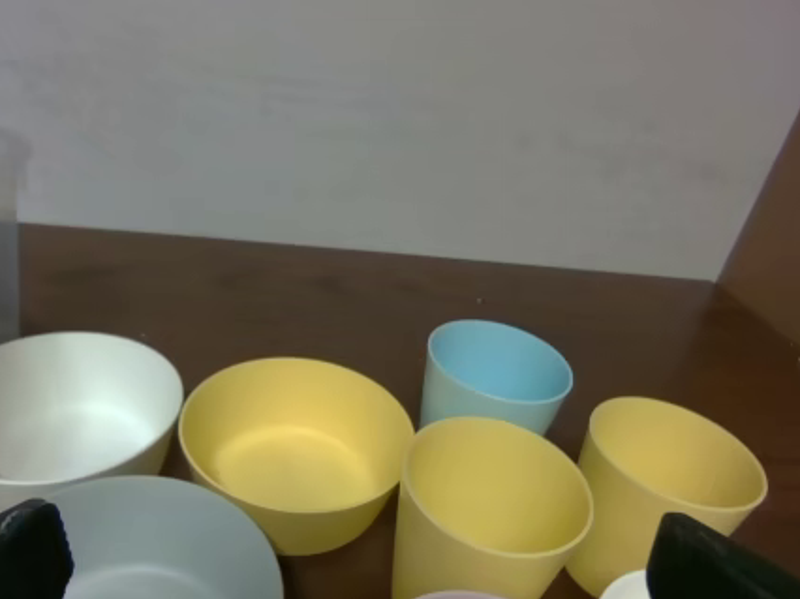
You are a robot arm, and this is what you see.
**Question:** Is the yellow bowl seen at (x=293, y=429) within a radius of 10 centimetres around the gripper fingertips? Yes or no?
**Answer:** No

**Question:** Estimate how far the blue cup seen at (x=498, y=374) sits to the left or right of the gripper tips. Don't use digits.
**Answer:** Right: nine centimetres

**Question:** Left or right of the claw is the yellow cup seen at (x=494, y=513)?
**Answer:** Right

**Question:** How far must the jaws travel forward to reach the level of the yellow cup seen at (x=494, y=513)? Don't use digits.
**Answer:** Fifteen centimetres

